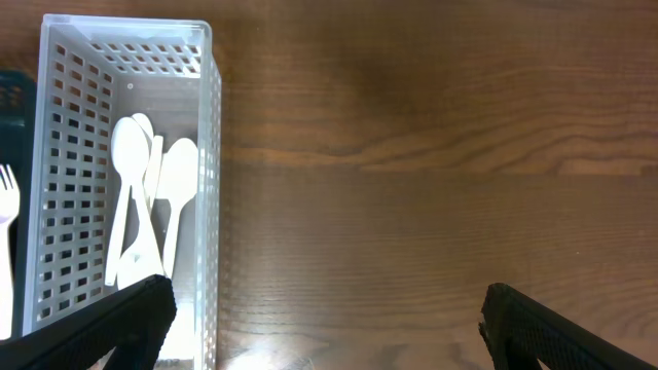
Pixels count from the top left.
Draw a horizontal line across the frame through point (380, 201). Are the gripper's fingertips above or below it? below
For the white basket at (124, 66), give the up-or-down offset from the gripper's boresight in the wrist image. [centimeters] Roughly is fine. up by 4 cm
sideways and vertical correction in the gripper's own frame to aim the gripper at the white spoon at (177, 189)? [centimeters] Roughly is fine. left by 15 cm, down by 7 cm
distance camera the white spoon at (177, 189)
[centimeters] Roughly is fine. 33 cm
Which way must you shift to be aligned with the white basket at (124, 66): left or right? left
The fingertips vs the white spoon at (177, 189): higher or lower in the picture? lower
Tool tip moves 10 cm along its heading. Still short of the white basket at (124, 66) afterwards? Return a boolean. true
